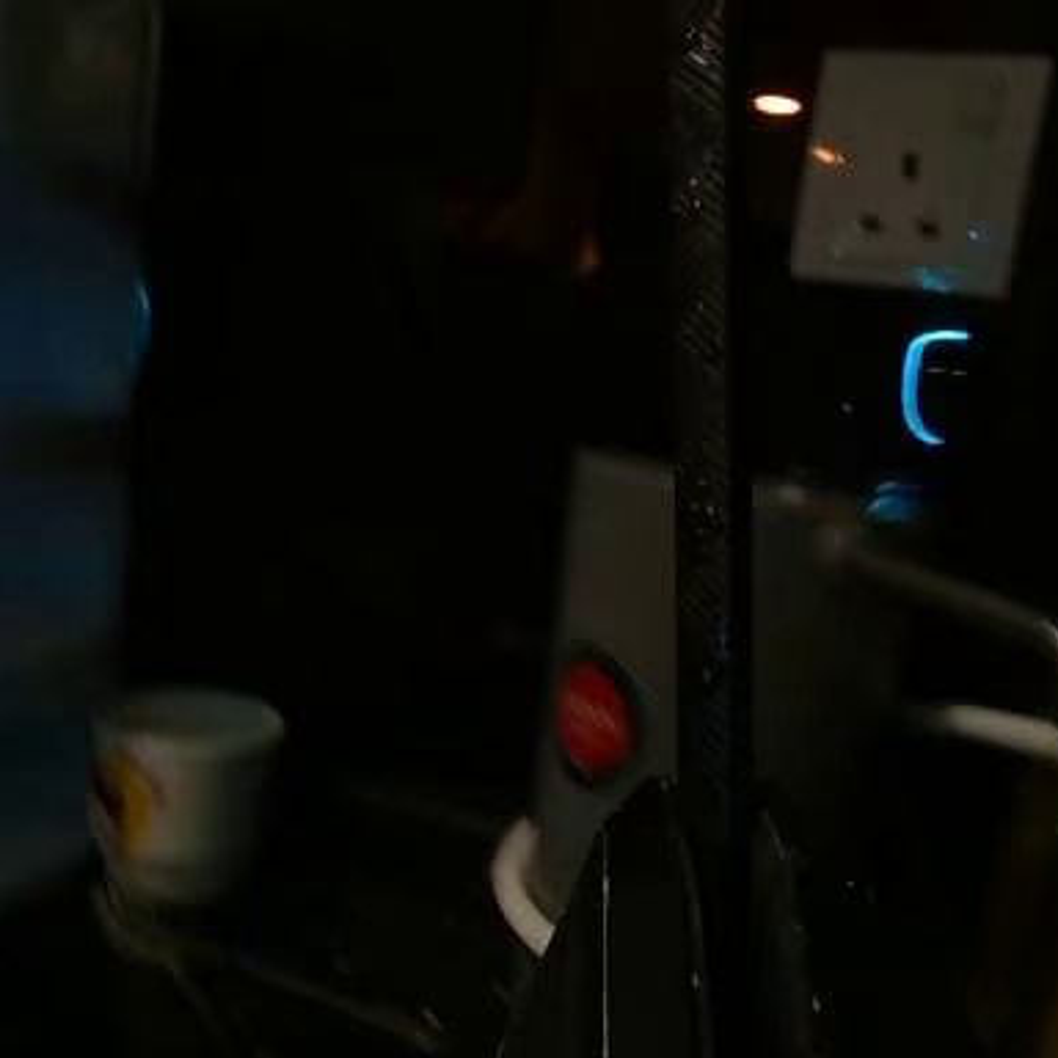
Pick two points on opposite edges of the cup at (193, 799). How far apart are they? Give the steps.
Real span: about 7.0 cm
Endpoints: (97, 799), (263, 799)
Span in the image = 263 - 97 = 166 px
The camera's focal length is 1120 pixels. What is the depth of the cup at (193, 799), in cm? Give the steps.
Distance from the camera = focal length * real span / span in the image = 1120 * 7.0 / 166 = 47.2 cm
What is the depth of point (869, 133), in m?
0.442
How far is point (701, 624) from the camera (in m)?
0.096
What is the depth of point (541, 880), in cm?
37.2
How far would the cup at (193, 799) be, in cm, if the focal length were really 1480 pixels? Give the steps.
Distance from the camera = focal length * real span / span in the image = 1480 * 7.0 / 166 = 62.4 cm
